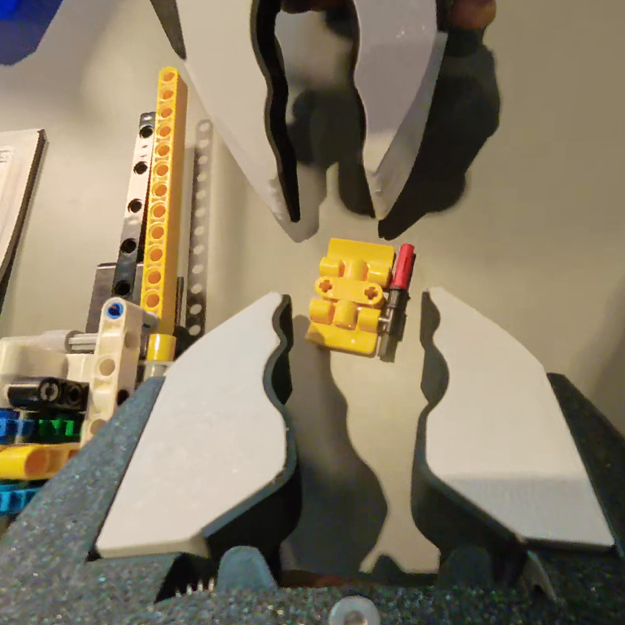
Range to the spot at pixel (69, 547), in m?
0.065
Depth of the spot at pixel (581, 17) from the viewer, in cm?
16.3
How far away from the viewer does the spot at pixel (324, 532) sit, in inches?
5.3
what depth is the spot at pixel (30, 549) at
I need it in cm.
6.5
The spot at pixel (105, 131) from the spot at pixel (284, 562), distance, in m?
0.191
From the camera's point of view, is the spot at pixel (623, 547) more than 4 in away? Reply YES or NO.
NO
